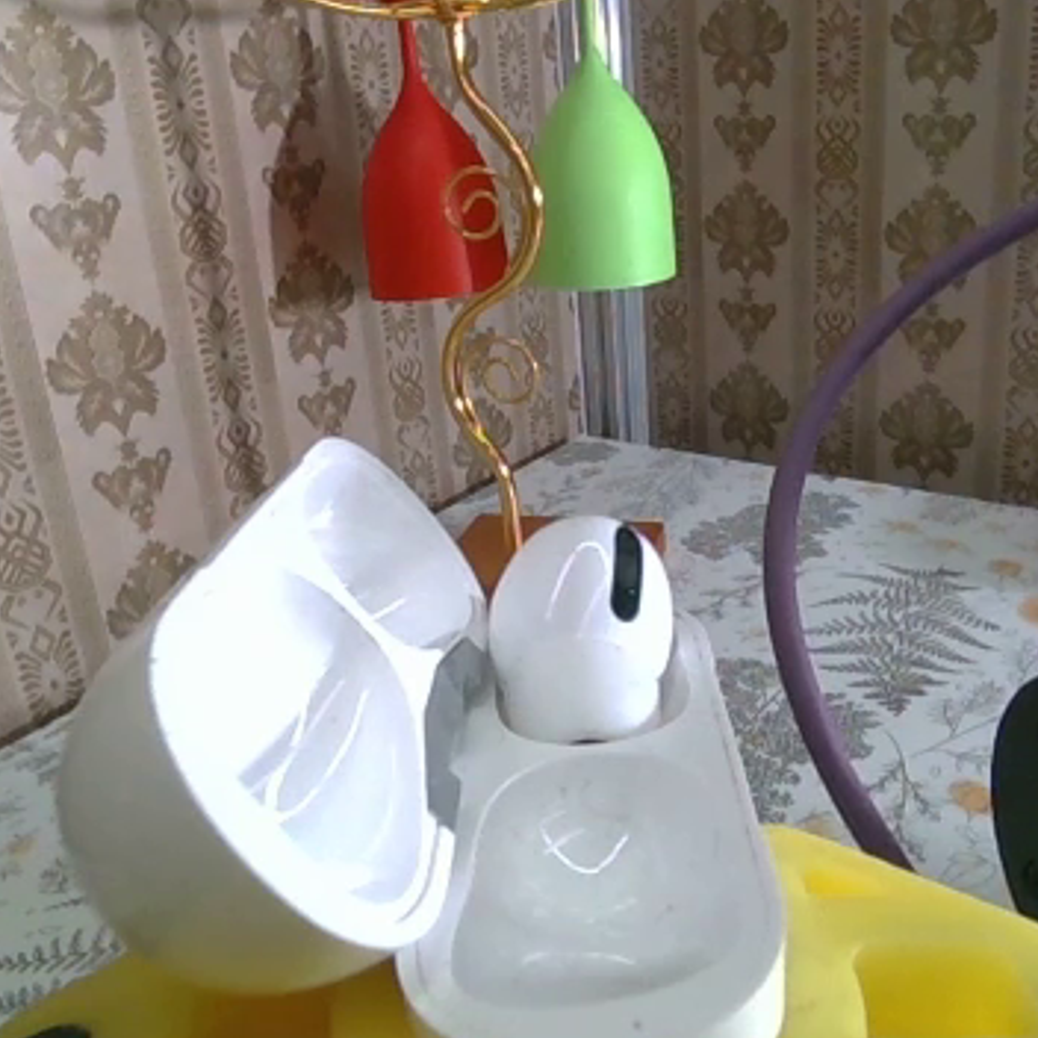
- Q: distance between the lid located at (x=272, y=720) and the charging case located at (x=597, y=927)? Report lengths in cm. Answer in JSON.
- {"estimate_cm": 2.3}
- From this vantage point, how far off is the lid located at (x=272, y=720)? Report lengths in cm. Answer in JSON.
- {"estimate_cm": 6.9}
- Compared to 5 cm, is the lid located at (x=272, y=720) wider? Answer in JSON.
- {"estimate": false}
